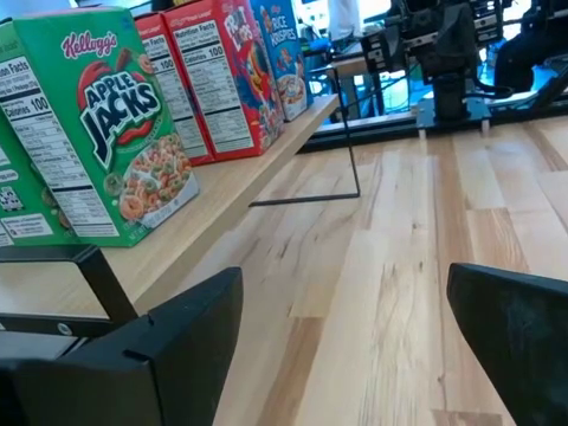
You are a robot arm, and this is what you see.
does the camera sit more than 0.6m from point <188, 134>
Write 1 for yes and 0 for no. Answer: 0
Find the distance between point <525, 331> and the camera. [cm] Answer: 7cm.
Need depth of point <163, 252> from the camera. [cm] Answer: 21cm.
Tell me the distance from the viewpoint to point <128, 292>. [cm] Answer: 18cm.
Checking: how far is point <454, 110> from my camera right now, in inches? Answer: 27in.
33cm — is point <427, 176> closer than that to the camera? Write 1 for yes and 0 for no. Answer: 0
